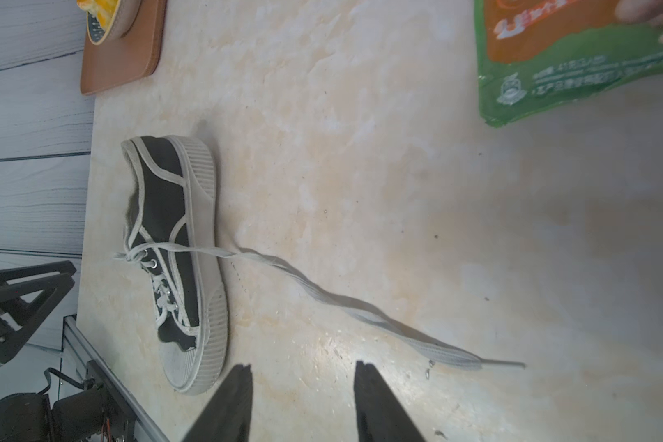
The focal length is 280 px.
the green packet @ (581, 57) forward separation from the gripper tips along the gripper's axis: 7.4 cm
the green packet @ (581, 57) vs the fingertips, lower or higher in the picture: higher
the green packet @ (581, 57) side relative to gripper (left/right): right
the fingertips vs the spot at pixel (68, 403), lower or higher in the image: higher
